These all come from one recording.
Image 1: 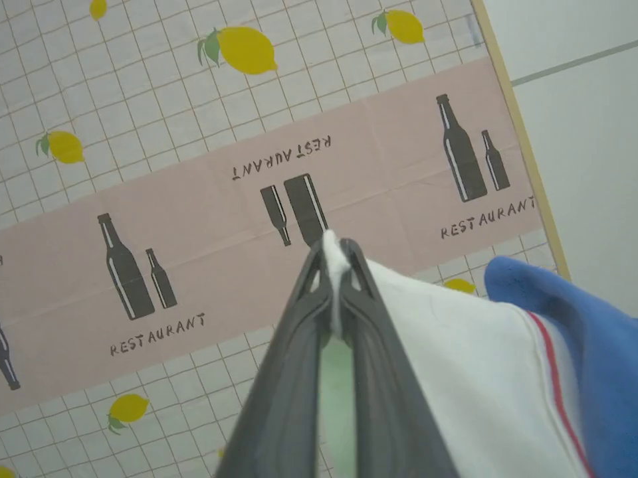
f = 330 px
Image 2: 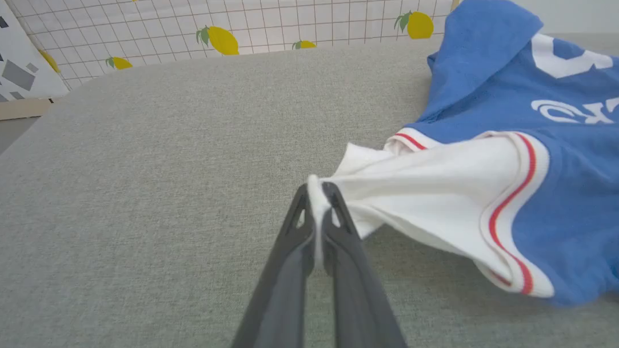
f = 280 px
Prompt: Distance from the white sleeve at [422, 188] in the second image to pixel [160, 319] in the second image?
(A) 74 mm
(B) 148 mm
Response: (B) 148 mm

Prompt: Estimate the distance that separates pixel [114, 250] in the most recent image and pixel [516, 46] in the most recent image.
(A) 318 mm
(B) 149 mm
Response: (A) 318 mm

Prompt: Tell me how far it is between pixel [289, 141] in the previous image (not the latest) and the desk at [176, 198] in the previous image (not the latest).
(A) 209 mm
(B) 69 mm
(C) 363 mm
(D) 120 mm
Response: (A) 209 mm

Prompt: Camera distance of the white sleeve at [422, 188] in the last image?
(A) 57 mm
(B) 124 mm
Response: (B) 124 mm

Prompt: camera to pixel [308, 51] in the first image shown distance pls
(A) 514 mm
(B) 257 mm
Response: (A) 514 mm

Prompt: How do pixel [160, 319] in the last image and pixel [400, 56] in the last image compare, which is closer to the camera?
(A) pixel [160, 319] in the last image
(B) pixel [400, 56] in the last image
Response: (A) pixel [160, 319] in the last image

